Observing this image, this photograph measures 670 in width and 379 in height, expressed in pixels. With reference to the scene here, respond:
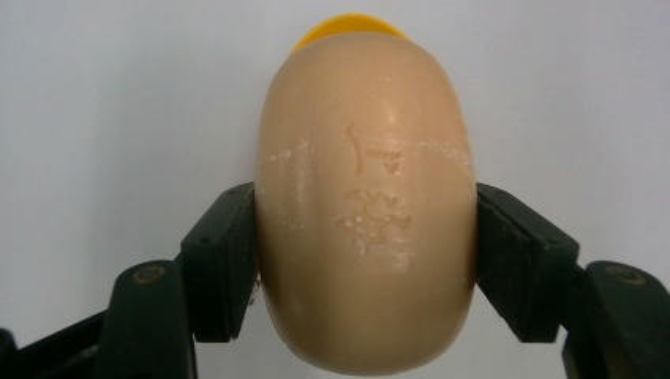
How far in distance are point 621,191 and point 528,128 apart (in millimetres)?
63

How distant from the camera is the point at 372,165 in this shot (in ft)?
0.253

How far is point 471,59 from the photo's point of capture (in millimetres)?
185

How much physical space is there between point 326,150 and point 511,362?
0.533 ft

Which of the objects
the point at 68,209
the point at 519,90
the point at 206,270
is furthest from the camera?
the point at 519,90

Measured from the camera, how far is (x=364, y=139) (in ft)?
0.255

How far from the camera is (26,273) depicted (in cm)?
15.7

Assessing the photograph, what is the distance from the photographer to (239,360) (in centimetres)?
16.2

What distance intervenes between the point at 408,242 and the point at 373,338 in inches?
0.93

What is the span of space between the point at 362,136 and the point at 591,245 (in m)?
0.173

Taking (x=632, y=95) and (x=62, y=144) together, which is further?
(x=632, y=95)

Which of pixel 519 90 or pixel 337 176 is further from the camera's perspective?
pixel 519 90

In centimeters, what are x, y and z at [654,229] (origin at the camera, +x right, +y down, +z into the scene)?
(17.6, 2.1, 18.6)

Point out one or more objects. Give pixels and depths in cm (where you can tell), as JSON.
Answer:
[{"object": "beige oval soap bar", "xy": [365, 206], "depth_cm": 7.7}, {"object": "orange dish", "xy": [348, 27]}]

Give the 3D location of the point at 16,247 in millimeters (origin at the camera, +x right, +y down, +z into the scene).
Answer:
(-147, 26, 158)

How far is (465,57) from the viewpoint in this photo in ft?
0.608

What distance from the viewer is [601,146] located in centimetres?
18.8

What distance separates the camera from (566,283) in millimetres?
69
